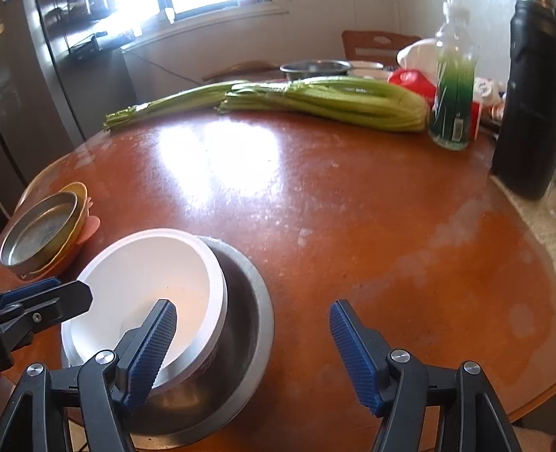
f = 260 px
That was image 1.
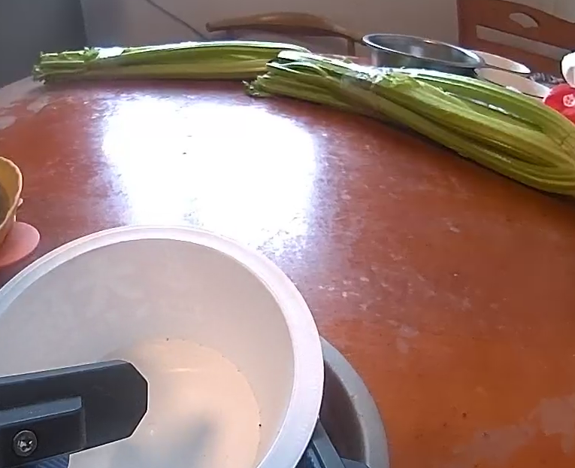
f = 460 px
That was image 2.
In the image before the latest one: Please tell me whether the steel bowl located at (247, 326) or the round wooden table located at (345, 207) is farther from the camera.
Checking the steel bowl located at (247, 326) against the round wooden table located at (345, 207), the farther from the camera turns out to be the round wooden table.
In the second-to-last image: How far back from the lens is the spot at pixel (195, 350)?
The scene depth at the spot at pixel (195, 350) is 104 mm.
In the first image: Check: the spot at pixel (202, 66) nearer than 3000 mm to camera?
Yes
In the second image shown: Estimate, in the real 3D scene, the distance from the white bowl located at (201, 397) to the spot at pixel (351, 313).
Measured point to point, the white bowl located at (201, 397) and the spot at pixel (351, 313) are 120 mm apart.
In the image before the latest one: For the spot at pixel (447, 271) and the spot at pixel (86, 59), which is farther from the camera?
Of the spot at pixel (447, 271) and the spot at pixel (86, 59), the camera is farther from the spot at pixel (86, 59).
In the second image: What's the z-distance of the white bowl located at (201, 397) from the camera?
The z-distance from the camera to the white bowl located at (201, 397) is 150 mm.
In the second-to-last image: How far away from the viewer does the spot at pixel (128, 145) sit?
From where the picture was taken, the spot at pixel (128, 145) is about 471 mm away.
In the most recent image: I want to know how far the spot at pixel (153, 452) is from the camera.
The camera's distance to the spot at pixel (153, 452) comes out to 136 mm.
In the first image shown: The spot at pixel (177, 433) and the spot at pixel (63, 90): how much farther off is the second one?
Relative to the camera, the spot at pixel (63, 90) is deeper than the spot at pixel (177, 433) by 580 mm.
